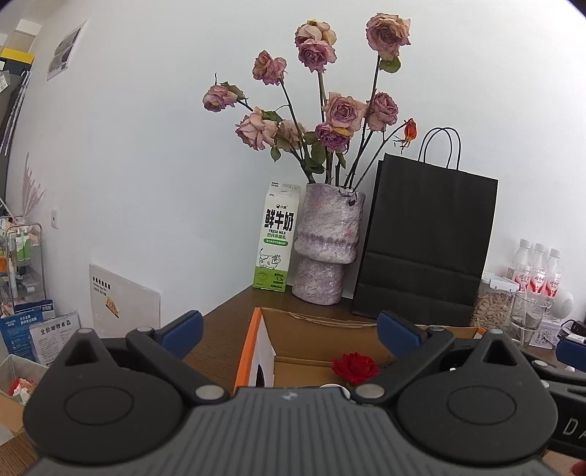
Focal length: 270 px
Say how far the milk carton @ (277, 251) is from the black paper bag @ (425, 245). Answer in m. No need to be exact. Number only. 0.31
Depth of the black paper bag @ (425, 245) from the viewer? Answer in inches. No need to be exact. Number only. 19
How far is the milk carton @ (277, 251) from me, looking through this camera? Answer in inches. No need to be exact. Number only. 23
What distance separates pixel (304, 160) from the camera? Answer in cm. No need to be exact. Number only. 52
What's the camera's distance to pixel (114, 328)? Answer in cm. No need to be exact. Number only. 90
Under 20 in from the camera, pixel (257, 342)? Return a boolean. true
